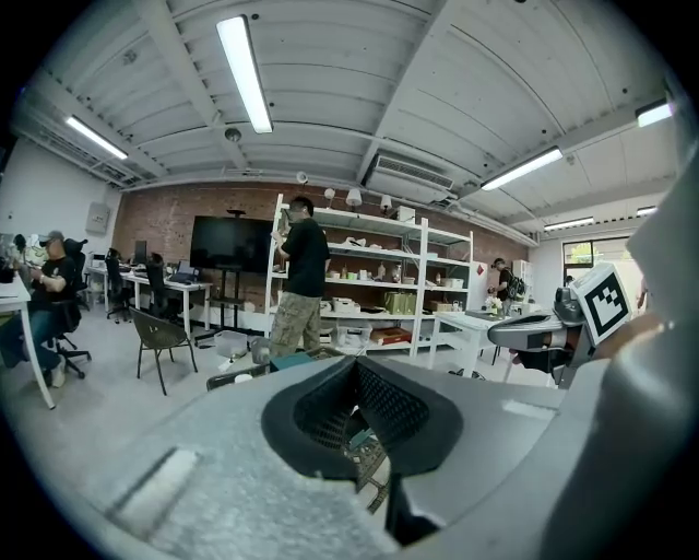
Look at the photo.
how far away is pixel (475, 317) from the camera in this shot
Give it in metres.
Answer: The depth is 1.353 m.
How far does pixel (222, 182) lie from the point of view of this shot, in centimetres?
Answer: Roughly 224.7 cm.
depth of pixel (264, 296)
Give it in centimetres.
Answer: Roughly 242.4 cm from the viewpoint.
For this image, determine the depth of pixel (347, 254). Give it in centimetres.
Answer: The camera is 258.4 cm from pixel (347, 254).
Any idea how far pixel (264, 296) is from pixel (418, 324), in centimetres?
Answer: Straight line: 236.3 cm.
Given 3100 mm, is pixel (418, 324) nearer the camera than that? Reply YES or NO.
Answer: YES
